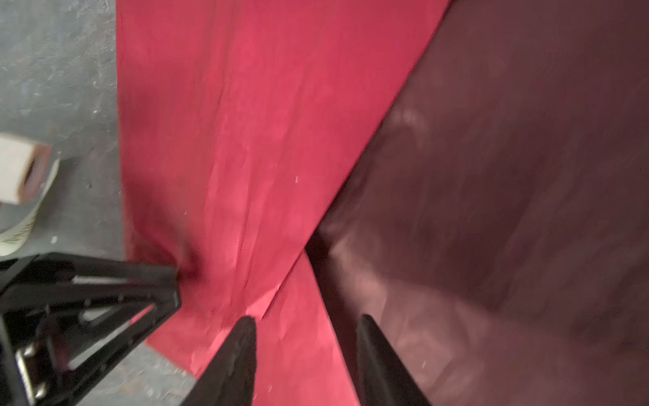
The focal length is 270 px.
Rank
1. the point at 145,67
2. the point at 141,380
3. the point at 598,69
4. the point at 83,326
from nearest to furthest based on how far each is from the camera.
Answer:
the point at 598,69, the point at 83,326, the point at 145,67, the point at 141,380

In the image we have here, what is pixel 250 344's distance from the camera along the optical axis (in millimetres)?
89

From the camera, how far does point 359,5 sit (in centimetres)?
16.4

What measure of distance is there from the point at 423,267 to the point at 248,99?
0.488 feet

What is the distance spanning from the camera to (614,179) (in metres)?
0.134

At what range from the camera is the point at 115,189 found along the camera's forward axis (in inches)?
9.33

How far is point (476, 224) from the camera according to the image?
151mm

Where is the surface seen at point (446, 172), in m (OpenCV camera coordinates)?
(0.067, -0.016, 0.155)

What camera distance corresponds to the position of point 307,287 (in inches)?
6.95

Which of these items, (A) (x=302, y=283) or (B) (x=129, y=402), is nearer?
(A) (x=302, y=283)

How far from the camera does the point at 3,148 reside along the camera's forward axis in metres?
0.119

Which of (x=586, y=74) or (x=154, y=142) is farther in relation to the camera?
(x=154, y=142)

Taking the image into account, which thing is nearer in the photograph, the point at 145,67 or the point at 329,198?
the point at 329,198

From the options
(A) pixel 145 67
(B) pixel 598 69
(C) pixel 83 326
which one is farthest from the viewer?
(A) pixel 145 67

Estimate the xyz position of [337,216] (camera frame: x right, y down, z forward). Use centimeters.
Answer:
(0.7, 0.7, 17.3)

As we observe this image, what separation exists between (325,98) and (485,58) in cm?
9.1

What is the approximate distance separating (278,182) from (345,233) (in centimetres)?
5.4

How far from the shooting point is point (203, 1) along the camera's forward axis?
0.183m

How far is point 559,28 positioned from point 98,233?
1.195 ft

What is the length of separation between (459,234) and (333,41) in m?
0.132

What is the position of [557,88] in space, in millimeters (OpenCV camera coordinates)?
(115, -54, 139)

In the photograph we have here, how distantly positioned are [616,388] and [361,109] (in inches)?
6.79

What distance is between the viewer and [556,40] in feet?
0.455
